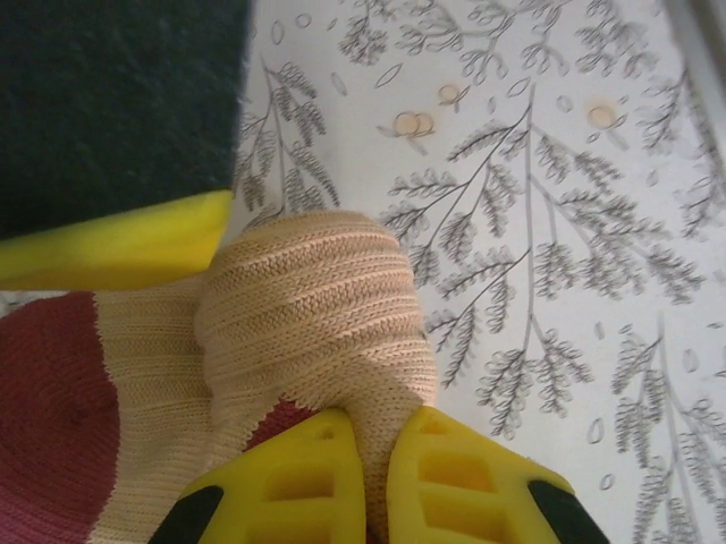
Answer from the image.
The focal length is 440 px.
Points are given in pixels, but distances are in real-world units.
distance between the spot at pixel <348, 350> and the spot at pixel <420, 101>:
108 millimeters
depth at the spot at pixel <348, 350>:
86 millimeters
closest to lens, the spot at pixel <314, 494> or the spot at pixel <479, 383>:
the spot at pixel <314, 494>
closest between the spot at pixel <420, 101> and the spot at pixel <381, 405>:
the spot at pixel <381, 405>
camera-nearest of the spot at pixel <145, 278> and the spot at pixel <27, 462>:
the spot at pixel <145, 278>
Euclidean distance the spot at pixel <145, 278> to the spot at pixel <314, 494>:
42 millimeters
